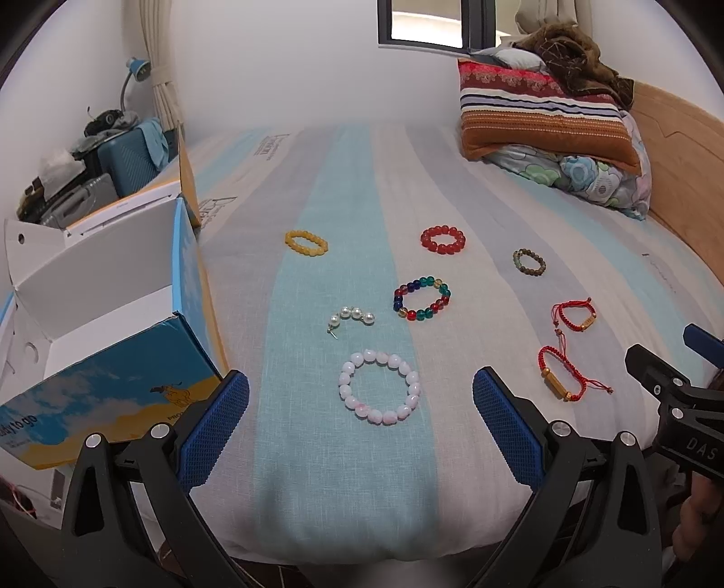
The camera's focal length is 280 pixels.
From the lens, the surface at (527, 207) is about 54 cm away.
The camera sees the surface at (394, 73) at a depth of 92 cm.
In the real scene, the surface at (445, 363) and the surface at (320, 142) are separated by 94 cm, point to point.
